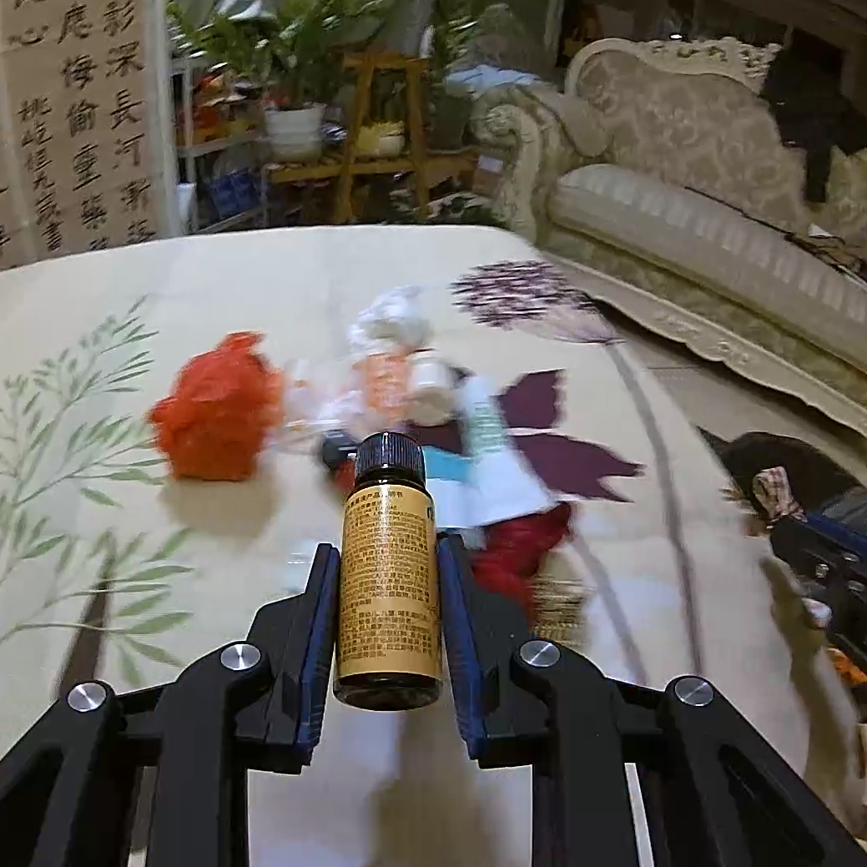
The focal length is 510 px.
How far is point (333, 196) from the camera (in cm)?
117.2
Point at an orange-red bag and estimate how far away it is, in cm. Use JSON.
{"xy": [212, 426], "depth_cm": 19.2}
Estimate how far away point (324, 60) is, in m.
1.03
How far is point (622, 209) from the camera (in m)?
1.29
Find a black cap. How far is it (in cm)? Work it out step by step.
Location: (383, 449)
Endpoints: (356, 454), (422, 458)
Span in the image = sqrt((422 - 356)^2 + (458 - 454)^2) = 66 px
True span: about 1.8 cm
Depth = focal length * true span / span in the image = 510 * 1.8 / 66 = 13.9 cm
